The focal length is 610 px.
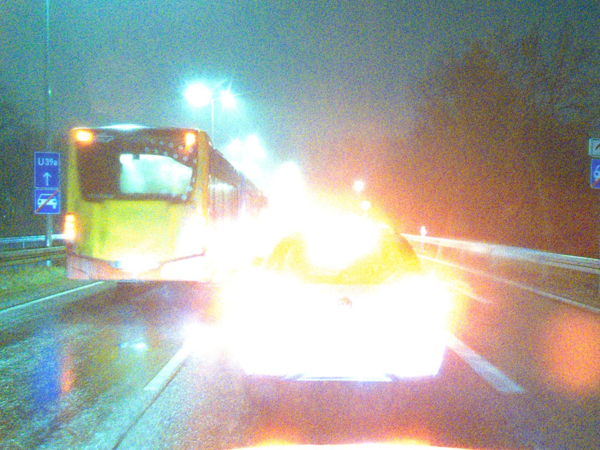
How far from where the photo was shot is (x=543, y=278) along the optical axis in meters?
15.4

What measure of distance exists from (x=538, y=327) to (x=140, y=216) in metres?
6.80

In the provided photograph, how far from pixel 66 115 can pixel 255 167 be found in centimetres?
943

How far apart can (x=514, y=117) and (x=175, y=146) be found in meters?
18.7

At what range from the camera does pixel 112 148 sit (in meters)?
10.8

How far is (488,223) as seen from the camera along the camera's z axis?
114 feet

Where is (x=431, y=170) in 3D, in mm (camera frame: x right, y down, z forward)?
(9891, -3870, 45299)

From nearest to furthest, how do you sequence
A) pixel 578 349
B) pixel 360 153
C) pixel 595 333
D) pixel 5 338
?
1. pixel 360 153
2. pixel 578 349
3. pixel 5 338
4. pixel 595 333

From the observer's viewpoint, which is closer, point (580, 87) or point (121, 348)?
point (121, 348)

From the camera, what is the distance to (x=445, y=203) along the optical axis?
47.1m

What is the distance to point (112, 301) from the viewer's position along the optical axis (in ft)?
36.6

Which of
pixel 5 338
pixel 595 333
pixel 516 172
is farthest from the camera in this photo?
pixel 516 172

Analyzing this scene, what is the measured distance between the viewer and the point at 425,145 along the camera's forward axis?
48.9 metres

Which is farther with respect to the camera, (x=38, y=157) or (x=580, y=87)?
(x=580, y=87)

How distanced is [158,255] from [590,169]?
914 cm

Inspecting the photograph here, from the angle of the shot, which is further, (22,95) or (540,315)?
(22,95)

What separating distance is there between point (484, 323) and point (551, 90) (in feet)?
58.2

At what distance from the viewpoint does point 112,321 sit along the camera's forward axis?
1089 centimetres

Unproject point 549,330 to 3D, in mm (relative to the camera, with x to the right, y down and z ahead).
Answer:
(3574, 1444, 8607)

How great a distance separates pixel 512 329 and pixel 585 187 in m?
5.54

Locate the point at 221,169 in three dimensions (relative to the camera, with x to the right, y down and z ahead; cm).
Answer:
(-140, -94, 1093)

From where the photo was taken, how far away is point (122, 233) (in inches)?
425

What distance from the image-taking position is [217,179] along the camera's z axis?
474 inches
